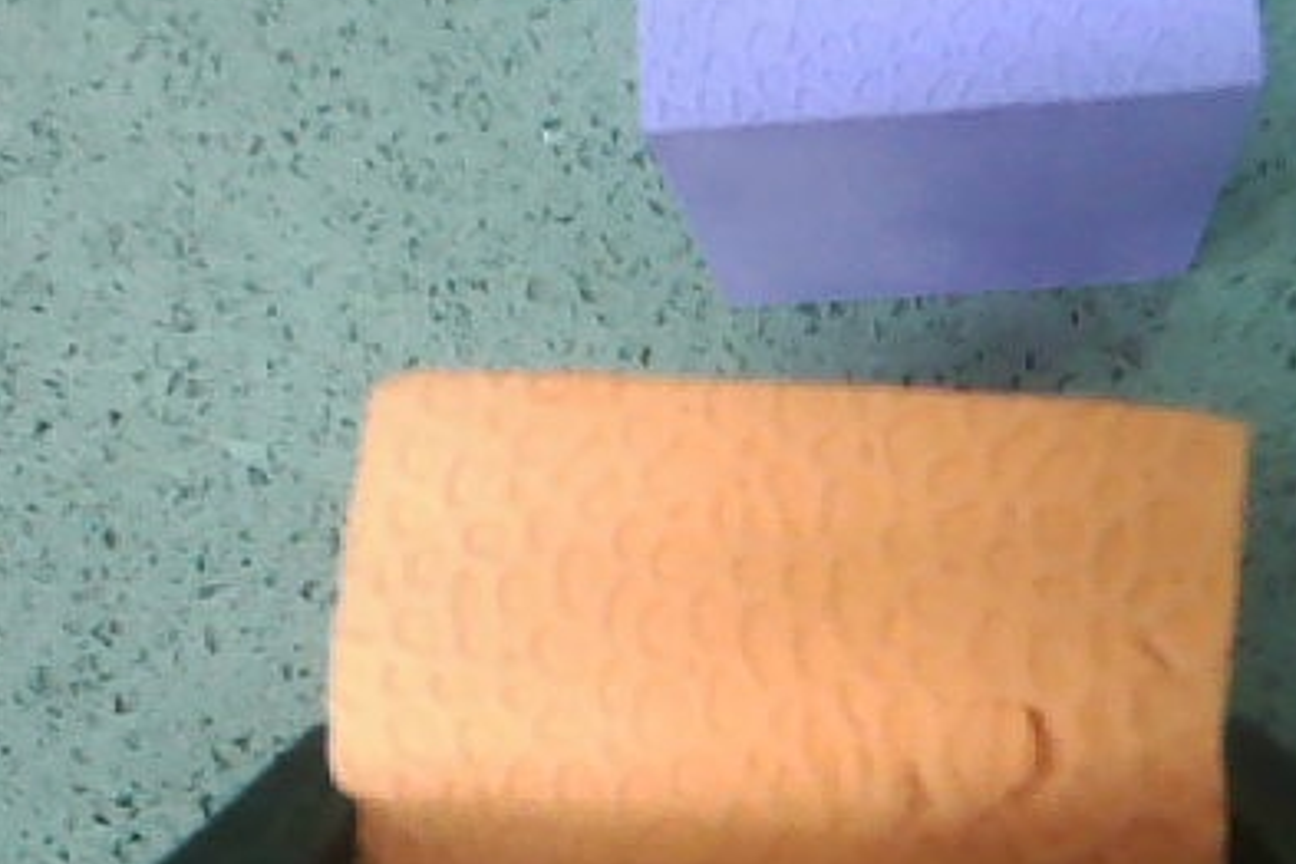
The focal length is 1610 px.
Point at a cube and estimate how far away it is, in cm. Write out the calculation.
Position in the image: (948, 1)
Endpoints: (641, 21), (1258, 9)
Apparent size = sqrt((1258 - 641)^2 + (21 - 9)^2) = 617 px
Real size ≈ 6.0 cm
Distance from the camera = focal length * real size / apparent size = 1610 * 6.0 / 617 = 15.7 cm
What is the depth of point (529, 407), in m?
0.105
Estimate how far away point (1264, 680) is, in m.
0.199
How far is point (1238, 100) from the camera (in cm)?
15.6
